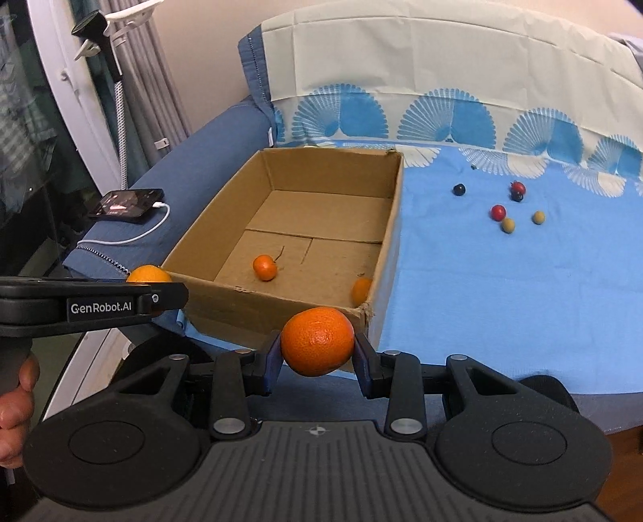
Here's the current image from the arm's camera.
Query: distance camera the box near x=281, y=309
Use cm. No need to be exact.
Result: 32 cm
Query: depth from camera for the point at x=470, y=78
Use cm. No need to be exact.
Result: 59 cm
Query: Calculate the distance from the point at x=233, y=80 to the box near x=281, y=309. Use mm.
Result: 985 mm
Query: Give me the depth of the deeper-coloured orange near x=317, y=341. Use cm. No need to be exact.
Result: 12 cm
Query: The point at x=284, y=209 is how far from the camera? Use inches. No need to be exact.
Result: 23 in
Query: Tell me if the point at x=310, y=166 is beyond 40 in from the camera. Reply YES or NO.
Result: NO
